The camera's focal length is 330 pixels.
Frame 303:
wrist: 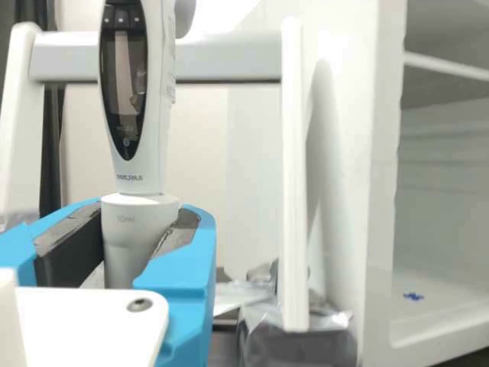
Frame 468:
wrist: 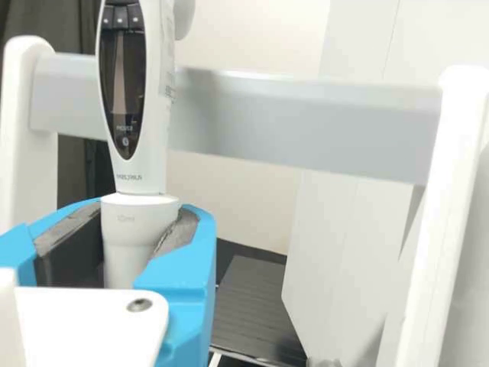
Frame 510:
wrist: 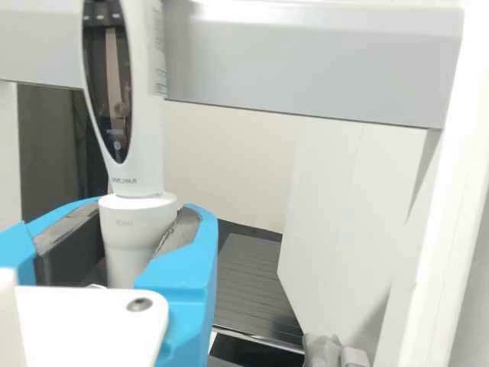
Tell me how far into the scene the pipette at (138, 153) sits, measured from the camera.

roughly 11 cm

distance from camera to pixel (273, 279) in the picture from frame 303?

roughly 36 cm

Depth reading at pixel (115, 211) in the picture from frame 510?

roughly 11 cm

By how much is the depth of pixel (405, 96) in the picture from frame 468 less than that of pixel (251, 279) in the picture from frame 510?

39 cm

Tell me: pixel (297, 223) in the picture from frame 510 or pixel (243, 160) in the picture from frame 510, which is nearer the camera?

pixel (297, 223) in the picture from frame 510

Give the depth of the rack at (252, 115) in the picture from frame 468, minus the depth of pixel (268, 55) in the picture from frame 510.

4 cm

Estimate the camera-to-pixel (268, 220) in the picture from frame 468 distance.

roughly 102 cm

